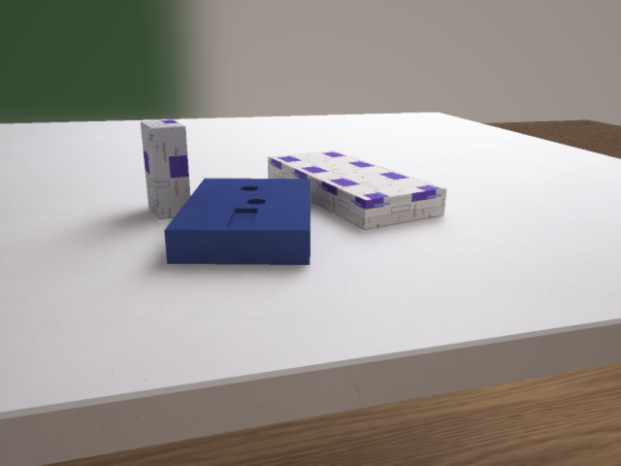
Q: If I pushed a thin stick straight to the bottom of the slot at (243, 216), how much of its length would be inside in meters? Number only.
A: 0.004
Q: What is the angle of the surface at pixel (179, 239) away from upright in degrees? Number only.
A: 0
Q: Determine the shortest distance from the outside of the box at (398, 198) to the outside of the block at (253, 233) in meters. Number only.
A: 0.005
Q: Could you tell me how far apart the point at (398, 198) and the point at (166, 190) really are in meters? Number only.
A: 0.192
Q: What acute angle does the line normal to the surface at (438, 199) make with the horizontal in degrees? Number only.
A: 0
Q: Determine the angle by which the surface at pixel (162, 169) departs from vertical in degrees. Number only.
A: 0
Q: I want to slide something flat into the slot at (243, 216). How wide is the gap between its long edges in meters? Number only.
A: 0.018
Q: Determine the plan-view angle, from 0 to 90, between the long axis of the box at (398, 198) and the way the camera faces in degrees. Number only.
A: 29
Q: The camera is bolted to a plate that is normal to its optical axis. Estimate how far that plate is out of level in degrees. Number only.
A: 70
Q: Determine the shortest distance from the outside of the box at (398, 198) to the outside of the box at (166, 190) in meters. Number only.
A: 0.111
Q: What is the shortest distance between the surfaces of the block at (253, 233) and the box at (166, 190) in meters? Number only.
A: 0.005
